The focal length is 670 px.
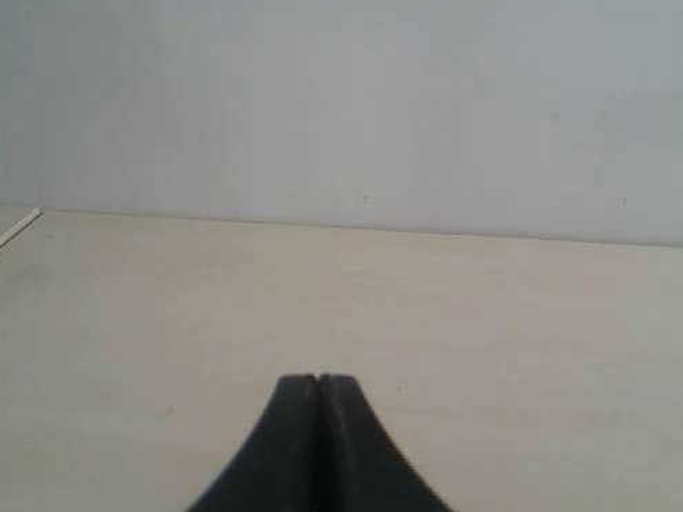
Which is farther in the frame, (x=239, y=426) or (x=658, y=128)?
(x=658, y=128)

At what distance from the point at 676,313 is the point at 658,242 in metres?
0.141

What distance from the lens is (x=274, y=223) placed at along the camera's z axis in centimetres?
70.9

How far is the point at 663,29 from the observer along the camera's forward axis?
59.7 centimetres

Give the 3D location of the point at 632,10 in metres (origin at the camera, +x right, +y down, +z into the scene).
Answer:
(0.249, -0.211, 0.590)

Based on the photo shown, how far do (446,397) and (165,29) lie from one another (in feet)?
1.347

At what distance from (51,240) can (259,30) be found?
0.287 metres

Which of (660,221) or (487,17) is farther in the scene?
(660,221)

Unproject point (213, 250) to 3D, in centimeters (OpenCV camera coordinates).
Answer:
(-12.4, -0.5, 64.6)

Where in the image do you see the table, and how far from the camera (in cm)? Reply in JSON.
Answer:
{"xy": [539, 358], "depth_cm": 50.3}

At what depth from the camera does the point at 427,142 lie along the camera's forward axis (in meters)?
0.650

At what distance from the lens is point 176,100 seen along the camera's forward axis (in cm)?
64.8

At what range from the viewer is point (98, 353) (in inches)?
19.41

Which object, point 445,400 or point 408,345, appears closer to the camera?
point 445,400

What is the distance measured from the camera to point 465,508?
376mm

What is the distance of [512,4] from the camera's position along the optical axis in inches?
22.97

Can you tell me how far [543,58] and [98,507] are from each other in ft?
1.648

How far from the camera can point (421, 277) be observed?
610 mm
